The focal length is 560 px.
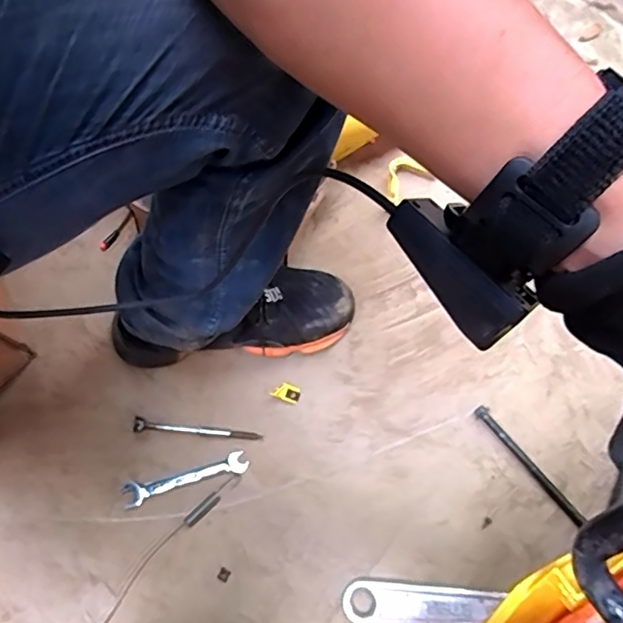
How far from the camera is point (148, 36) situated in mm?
247

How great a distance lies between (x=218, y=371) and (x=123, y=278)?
0.580 feet

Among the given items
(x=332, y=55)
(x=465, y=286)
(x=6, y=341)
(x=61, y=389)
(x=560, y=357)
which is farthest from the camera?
(x=560, y=357)

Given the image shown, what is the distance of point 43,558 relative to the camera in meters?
0.556

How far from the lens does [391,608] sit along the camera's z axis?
561mm

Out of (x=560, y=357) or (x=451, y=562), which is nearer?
(x=451, y=562)

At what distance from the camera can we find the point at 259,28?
203 mm

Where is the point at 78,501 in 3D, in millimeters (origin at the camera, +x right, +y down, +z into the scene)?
(-244, 196, 580)

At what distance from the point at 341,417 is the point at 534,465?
214 millimetres

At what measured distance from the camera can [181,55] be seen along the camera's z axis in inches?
9.82

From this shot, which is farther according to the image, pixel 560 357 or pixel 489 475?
pixel 560 357

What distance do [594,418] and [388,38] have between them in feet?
1.977

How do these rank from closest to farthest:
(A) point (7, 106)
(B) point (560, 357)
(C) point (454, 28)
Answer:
(C) point (454, 28) → (A) point (7, 106) → (B) point (560, 357)

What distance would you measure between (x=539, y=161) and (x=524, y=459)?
0.519 m

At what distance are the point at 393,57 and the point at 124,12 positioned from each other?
5.46 inches

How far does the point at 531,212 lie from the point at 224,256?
0.292m

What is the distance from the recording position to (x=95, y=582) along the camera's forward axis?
0.552 m

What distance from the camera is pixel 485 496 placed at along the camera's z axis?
0.618 meters

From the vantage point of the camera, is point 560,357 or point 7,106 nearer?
point 7,106

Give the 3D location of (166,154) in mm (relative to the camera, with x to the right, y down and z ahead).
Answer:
(-80, -87, 297)

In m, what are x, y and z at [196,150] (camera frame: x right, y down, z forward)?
(-0.063, -0.089, 0.296)

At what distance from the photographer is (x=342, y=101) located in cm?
21.1

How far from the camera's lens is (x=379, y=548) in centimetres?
58.3
